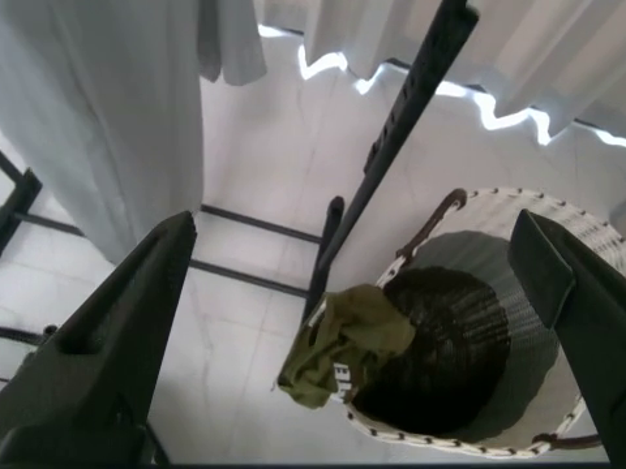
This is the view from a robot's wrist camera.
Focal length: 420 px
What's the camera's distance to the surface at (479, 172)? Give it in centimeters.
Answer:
124.5cm or so.
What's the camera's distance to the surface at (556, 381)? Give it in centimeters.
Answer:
67.2cm or so.
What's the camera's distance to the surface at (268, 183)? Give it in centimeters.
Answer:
113.0cm or so.
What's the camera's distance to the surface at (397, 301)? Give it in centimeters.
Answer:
102.0cm or so.
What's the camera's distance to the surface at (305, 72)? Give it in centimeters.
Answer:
129.2cm or so.
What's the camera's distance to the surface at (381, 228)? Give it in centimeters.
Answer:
112.9cm or so.
